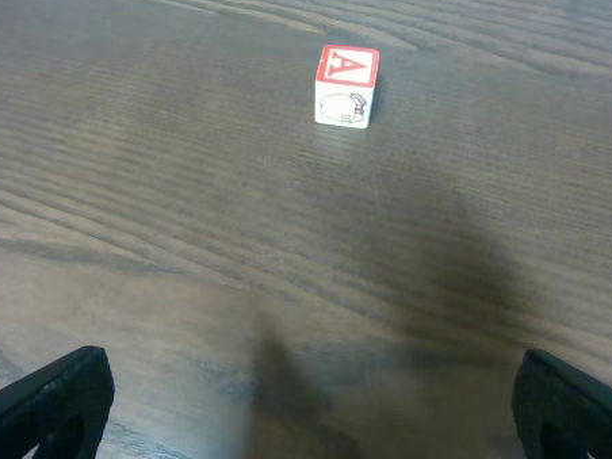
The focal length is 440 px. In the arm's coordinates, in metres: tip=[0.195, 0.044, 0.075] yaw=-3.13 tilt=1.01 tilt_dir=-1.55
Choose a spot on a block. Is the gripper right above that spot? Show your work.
Block: at (347, 75)
Going straight down, the gripper lands at: (307, 422)
Error right in the picture ≈ 0.018 m
Error up in the picture ≈ 0.159 m
Picture right, in the arm's axes = (cos(yaw), sin(yaw)) = (cos(-3.13), sin(-3.13)) = (-1.000, -0.012)
Picture up, in the arm's axes = (-sin(yaw), cos(yaw)) = (0.012, -1.000)
Move = error right × picture right + error up × picture up = 0.018 × (-1.000, -0.012) + 0.159 × (0.012, -1.000) = (-0.016, -0.159) m
New position = tip + move = (0.195, 0.044) + (-0.016, -0.159) = (0.179, -0.115) m
Distance to move = √((-0.016)² + (-0.159)²) = 0.160 m
Lined up (within 0.02 m)? 0.160 ≥ 0.02, so no
